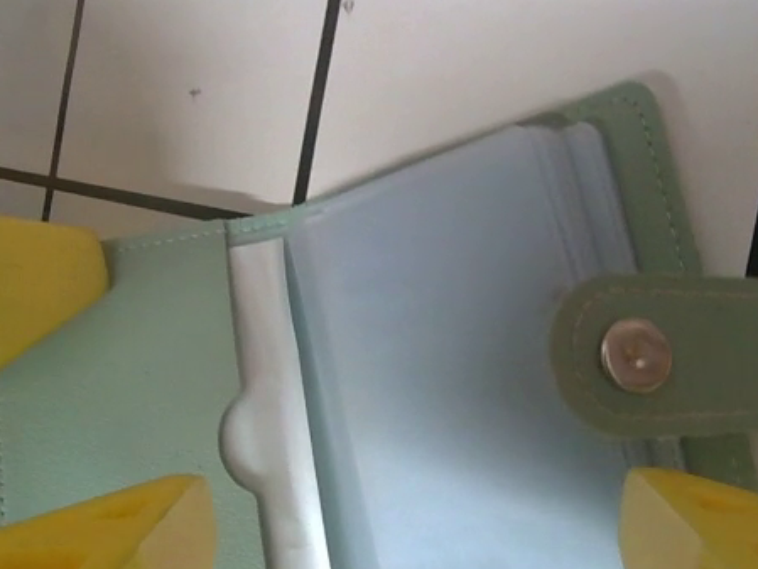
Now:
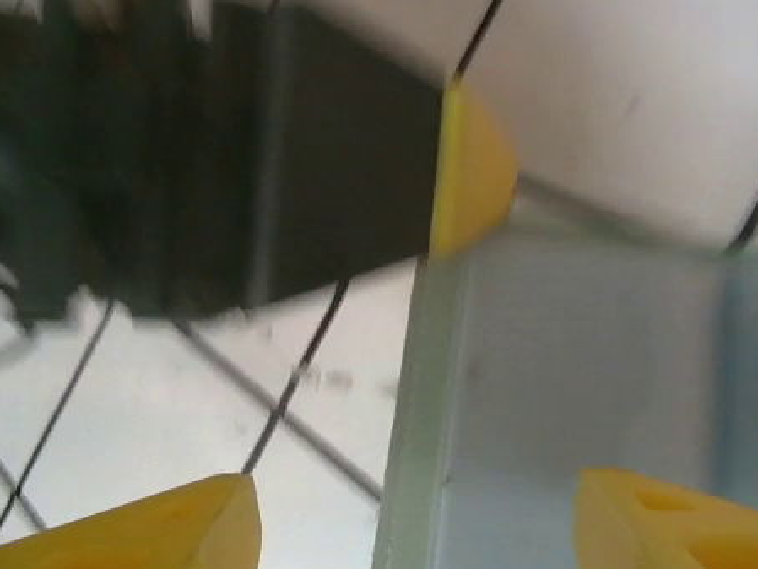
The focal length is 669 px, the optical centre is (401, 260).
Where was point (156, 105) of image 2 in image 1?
out of view
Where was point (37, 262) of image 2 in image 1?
moved
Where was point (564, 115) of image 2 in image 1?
[150, 120]
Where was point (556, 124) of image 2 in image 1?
[145, 130]
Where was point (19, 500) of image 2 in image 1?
out of view
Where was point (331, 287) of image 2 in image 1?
moved
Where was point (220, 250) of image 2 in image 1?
out of view
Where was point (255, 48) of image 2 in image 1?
out of view
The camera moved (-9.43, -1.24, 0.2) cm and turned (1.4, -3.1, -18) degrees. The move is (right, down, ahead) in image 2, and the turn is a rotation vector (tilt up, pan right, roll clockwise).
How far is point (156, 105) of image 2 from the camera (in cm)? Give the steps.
Same point in image 1: out of view, so can't triangulate
Depth by eye: about 10.9 cm
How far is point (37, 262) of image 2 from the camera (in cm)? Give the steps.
Same point in image 1: it moved, so can't triangulate
Depth by eye: about 10.1 cm
